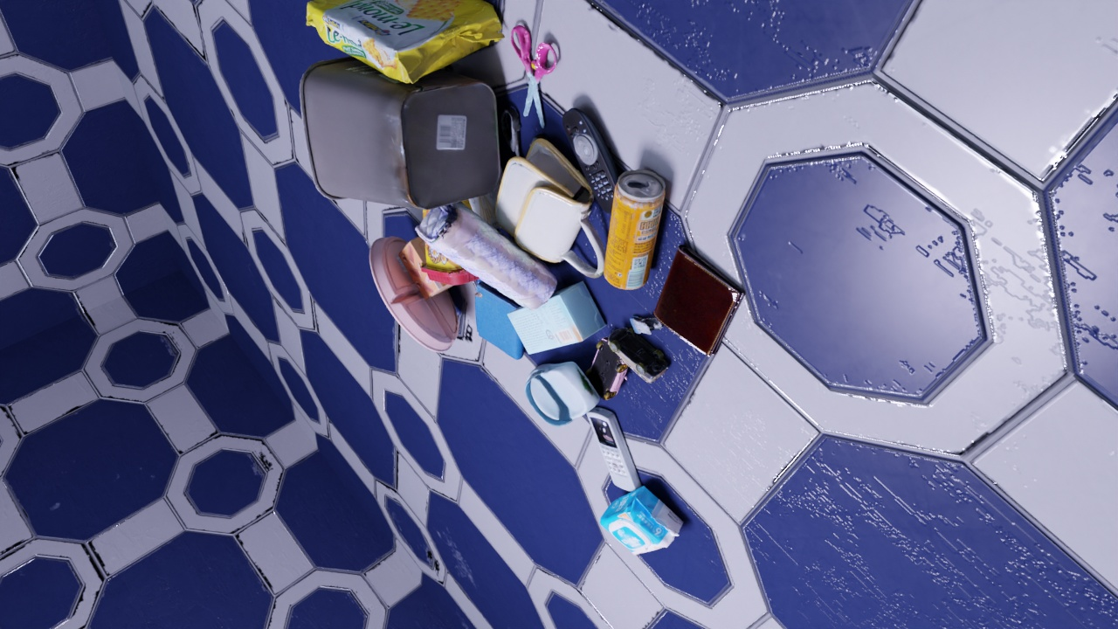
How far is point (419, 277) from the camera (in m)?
1.32
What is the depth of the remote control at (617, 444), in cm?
129.1
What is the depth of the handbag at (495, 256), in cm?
114.4
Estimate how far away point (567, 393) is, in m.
1.23
